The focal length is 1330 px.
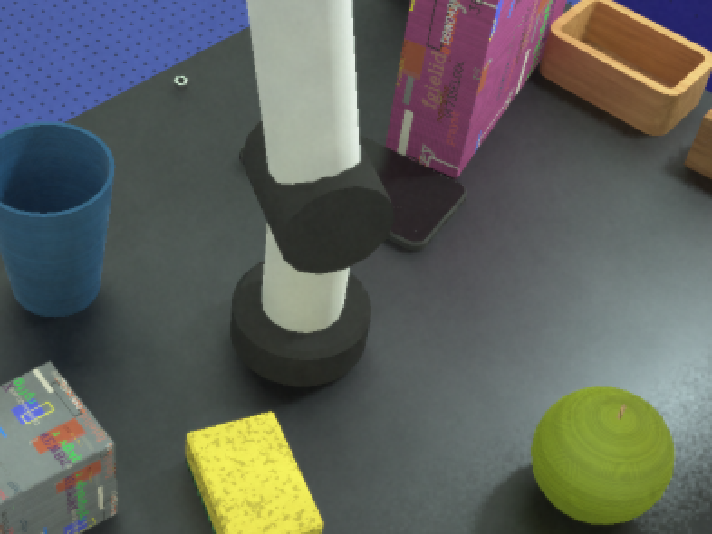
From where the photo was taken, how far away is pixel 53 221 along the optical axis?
31.01 inches

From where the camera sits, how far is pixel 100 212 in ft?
2.665

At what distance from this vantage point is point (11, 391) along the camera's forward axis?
734 millimetres

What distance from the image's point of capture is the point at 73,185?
0.865 meters

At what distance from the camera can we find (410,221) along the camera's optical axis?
0.953 metres

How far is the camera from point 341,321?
2.780 feet

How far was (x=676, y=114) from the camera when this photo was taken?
1.054 m

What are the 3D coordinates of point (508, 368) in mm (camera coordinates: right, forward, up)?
(100, 882, -67)

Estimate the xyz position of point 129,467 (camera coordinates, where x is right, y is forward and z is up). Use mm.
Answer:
(-137, 794, -122)

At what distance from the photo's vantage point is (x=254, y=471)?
0.768 meters

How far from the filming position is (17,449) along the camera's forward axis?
2.322 ft
